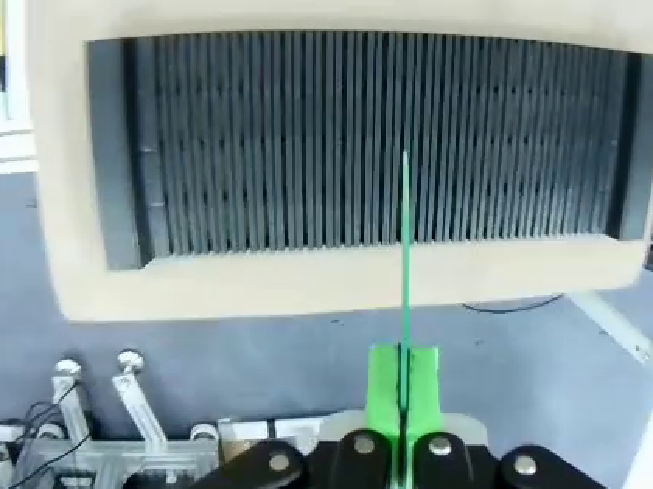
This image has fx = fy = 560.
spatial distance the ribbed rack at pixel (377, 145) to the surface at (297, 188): 7 cm
